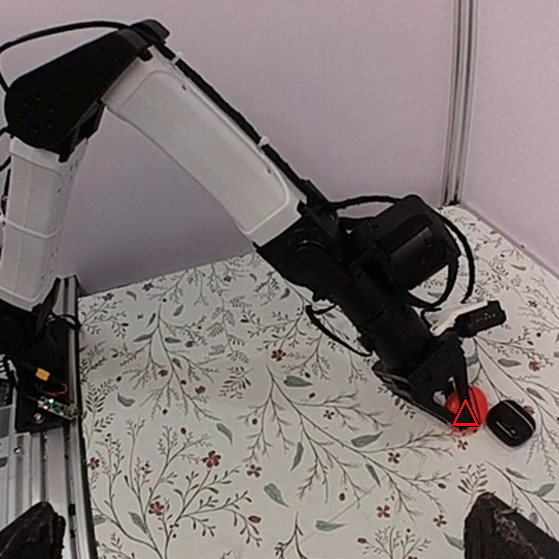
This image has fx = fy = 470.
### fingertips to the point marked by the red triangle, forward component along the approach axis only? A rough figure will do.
28 centimetres

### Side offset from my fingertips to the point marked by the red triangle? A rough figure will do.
right: 21 centimetres

